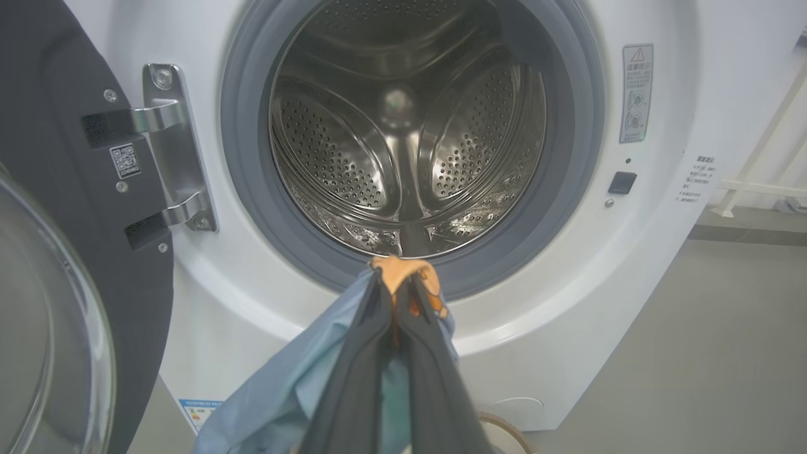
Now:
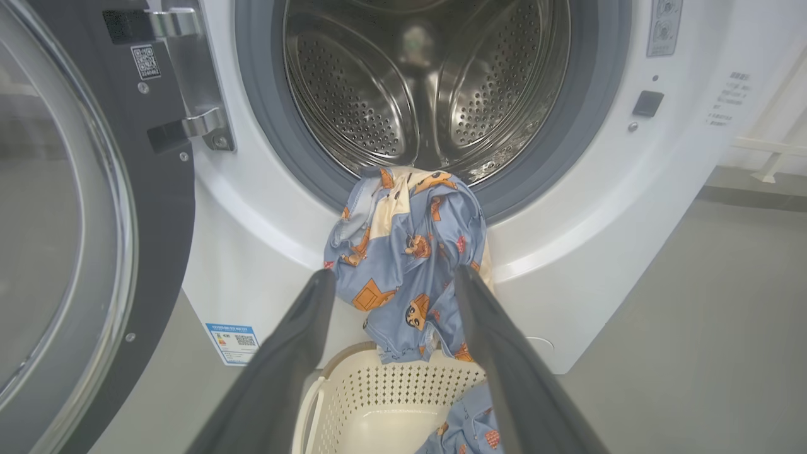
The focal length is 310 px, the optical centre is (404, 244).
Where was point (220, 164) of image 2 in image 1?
[201, 243]
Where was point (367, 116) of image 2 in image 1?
[349, 170]
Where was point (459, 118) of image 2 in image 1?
[439, 172]
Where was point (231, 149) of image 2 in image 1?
[212, 229]
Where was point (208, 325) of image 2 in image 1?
[182, 401]
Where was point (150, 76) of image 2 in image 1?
[130, 174]
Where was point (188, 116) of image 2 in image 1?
[168, 205]
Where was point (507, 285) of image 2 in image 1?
[496, 351]
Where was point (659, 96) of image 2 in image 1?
[633, 176]
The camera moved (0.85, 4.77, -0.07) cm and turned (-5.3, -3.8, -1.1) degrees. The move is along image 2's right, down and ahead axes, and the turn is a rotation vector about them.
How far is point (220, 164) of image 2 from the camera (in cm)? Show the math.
Match in image 1: (201, 243)
Lens distortion: small
With the camera's turn undone = (201, 243) rotated by (5.3, 3.8, 1.1) degrees = (229, 211)
Shift in y = 211 − 164 = 47 px
Pixels from centre = 211 − 244 = -33 px
Depth = (focal length × move down − pixels from centre × move ahead) ÷ shift = (310 × 4.77 − (-33) × (-0.07)) ÷ 47 = (1478.7 − 2.31) ÷ 47 = 1476.39 ÷ 47 = 31.4 cm
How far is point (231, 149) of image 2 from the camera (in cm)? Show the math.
Match in image 1: (212, 229)
Lens distortion: small
With the camera's turn undone = (212, 229) rotated by (5.3, 3.8, 1.1) degrees = (238, 198)
Shift in y = 198 − 149 = 49 px
Pixels from centre = 198 − 244 = -46 px
Depth = (focal length × move down − pixels from centre × move ahead) ÷ shift = (310 × 4.77 − (-46) × (-0.07)) ÷ 49 = (1478.7 − 3.22) ÷ 49 = 1475.48 ÷ 49 = 30.1 cm
